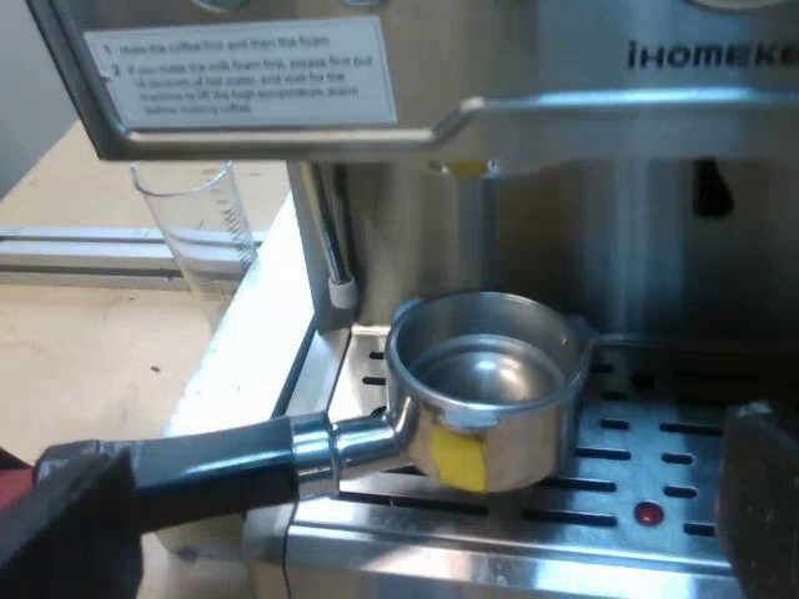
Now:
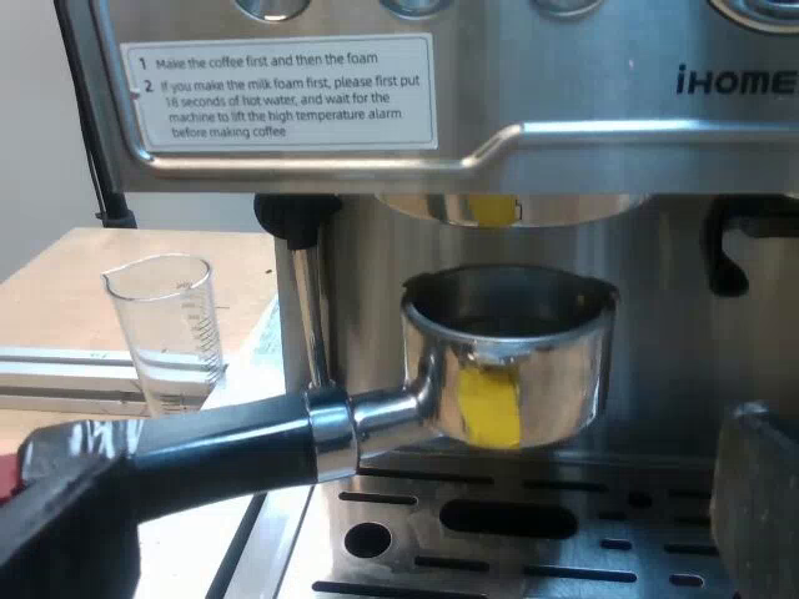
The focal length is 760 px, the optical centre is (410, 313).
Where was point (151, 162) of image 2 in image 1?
[130, 137]
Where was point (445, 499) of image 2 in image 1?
hidden
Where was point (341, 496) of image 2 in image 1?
[364, 379]
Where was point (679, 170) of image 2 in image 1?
[636, 138]
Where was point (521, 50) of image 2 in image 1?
[469, 30]
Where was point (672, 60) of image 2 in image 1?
[622, 37]
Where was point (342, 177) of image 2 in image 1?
[310, 149]
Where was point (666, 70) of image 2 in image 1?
[616, 47]
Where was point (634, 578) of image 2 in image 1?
[628, 456]
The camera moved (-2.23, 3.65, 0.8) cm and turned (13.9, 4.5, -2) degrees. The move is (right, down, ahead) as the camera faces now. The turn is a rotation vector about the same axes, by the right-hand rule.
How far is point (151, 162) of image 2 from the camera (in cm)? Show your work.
Same point in image 1: (130, 137)
Lens distortion: small
Without the rotation = (130, 137) rotated by (-13.9, -4.5, 2) degrees = (72, 311)
Shift in y = 311 − 162 = 149 px
Pixels from centre = 311 − 313 = -2 px
Depth = (focal length × move down − pixels from centre × move ahead) ÷ shift = (760 × 3.65 − (-2) × 0.8) ÷ 149 = (2774 − (-1.6)) ÷ 149 = 2775.6 ÷ 149 = 18.6 cm
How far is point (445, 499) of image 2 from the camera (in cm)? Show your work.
Same point in image 1: hidden, so can't triangulate
Depth ≈ 32.7 cm
